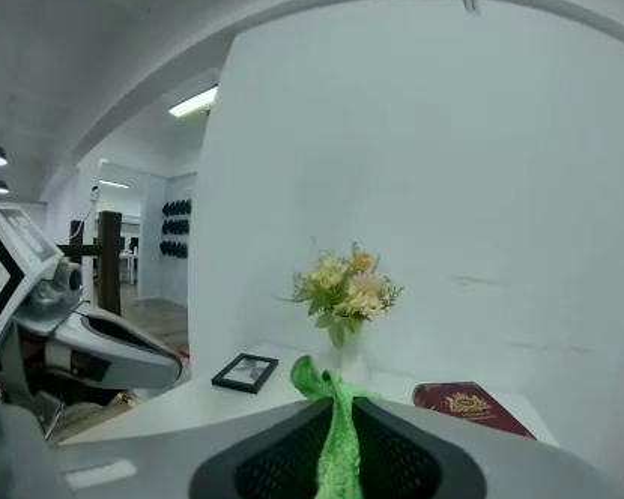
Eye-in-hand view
Prompt: Report the depth value at point (546, 199). [millimetres]
Response: Around 405 mm

Prompt: If I drew a straight line from point (333, 142) to point (218, 412), how long would it be? [millimetres]
Response: Around 732 mm

Prompt: What's the depth of point (448, 331) in this frame? [millimetres]
Response: Around 480 mm

Prompt: Figure out the depth difference between point (157, 133) and the closer point (411, 131)
[millimetres]
Response: Around 3250 mm

Prompt: Tell me the distance between the camera and point (145, 229). [millimetres]
Response: Around 4041 mm

Prompt: Let me know the depth of point (218, 412). [millimetres]
Response: Around 351 mm

Prompt: Estimate, in the real 3D scene, the distance from point (546, 199) to point (411, 131). [millimetres]
Response: Around 400 mm

Prompt: I'd like to know the distance between point (157, 133) and point (448, 331). [millimetres]
Response: Around 5264 mm

